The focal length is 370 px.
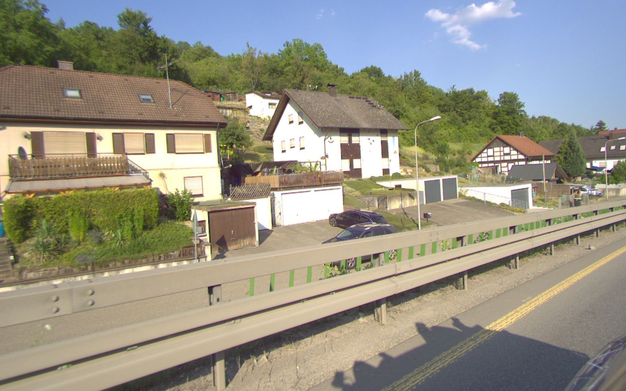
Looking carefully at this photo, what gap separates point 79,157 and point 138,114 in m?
4.38

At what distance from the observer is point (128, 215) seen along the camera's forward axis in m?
17.7

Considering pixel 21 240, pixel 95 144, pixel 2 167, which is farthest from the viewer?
pixel 95 144

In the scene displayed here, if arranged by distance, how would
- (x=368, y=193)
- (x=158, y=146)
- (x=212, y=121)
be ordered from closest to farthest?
(x=158, y=146) → (x=212, y=121) → (x=368, y=193)

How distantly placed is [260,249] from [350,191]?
661 inches

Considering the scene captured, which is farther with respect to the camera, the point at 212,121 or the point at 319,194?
the point at 319,194

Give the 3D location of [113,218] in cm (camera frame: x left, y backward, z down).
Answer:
(962, -1752, 109)

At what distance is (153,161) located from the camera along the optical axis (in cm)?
2230

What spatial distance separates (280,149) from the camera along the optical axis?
4508 centimetres

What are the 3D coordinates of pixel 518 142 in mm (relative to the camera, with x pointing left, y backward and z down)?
(-35399, -63284, -8812)

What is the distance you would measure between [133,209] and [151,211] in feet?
2.83

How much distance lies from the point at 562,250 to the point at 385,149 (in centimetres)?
3604

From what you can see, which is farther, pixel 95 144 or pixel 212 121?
pixel 212 121

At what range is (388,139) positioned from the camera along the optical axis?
4423cm

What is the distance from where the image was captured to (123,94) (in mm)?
23027

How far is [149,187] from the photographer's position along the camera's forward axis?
20.8 metres

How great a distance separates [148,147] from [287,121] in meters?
23.0

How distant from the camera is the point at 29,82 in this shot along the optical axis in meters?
20.6

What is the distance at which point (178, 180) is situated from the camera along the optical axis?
76.2ft

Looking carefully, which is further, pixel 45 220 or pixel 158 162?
pixel 158 162

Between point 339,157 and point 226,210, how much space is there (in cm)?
2152

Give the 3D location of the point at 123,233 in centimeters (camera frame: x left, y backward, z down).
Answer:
(903, -1726, 175)

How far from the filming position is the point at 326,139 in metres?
38.5
